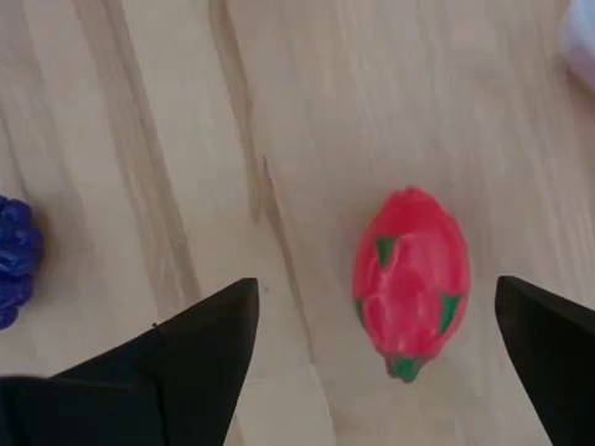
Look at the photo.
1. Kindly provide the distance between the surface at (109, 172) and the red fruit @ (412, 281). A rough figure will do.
about 15 centimetres
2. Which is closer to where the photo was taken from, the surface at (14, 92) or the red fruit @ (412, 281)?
the red fruit @ (412, 281)
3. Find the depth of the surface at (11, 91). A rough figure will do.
about 20 centimetres
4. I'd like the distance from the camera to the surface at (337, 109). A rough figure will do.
about 18 centimetres
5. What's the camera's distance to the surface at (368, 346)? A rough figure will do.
about 19 centimetres
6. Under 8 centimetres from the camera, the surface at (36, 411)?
yes
